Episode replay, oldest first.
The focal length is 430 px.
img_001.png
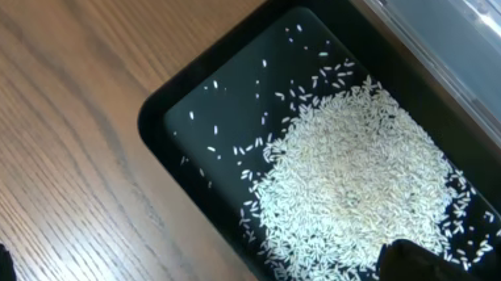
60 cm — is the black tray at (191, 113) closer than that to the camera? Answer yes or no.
yes

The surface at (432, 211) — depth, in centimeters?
36.0 cm

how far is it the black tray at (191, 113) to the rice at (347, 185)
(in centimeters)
13.7 cm

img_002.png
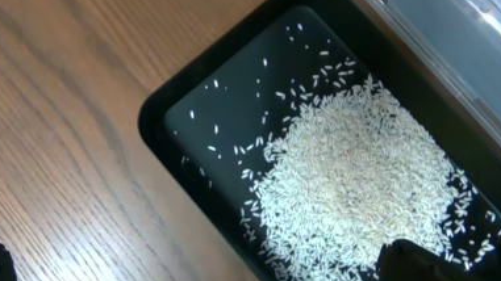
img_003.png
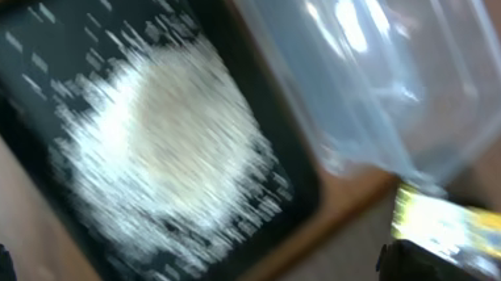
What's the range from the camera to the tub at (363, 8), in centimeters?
41.7 cm

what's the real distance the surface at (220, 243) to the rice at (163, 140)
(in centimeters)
10.3 cm

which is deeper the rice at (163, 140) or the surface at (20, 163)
the rice at (163, 140)

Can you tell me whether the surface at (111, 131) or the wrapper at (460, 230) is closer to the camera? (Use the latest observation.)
the surface at (111, 131)

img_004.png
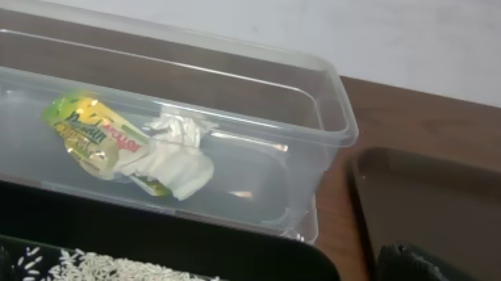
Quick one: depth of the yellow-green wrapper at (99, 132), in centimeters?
28.5 cm

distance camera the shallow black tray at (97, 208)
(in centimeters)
26.6 cm

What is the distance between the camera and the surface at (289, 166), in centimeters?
30.1 cm

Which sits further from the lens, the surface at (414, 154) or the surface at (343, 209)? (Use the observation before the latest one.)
the surface at (343, 209)

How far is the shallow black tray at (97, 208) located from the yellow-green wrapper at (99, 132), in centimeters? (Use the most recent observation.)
5.2 cm

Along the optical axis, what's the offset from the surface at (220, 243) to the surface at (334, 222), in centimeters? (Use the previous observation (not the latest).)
6.0 cm

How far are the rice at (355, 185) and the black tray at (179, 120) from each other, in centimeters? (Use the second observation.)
14.9 cm

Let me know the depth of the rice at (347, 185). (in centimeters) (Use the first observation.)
35.4 cm

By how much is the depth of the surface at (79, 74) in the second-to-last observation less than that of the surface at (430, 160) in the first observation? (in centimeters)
5.5 cm

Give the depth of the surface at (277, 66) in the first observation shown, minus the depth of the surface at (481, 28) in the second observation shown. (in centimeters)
4.8 cm

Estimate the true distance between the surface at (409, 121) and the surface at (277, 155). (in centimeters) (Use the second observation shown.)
11.0 cm

